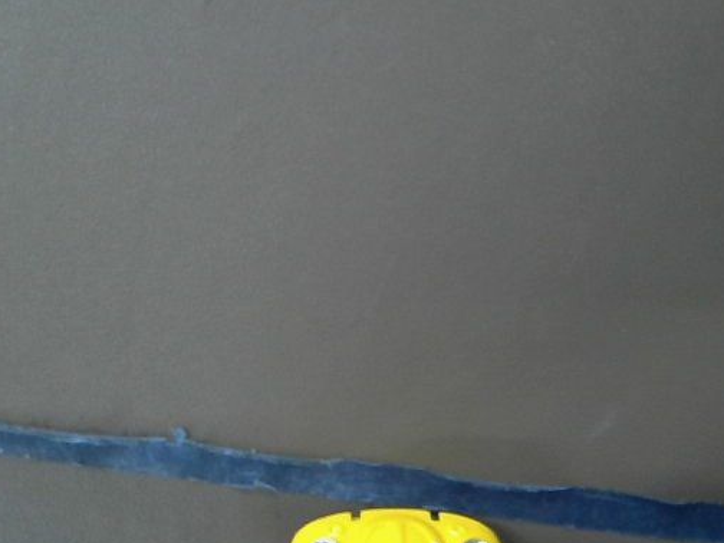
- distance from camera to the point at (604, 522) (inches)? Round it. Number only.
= 6
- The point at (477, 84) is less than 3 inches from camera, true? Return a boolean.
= false
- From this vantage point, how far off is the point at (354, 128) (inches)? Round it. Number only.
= 6
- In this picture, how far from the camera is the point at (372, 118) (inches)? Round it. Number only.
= 6
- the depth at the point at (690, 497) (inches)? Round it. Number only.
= 6
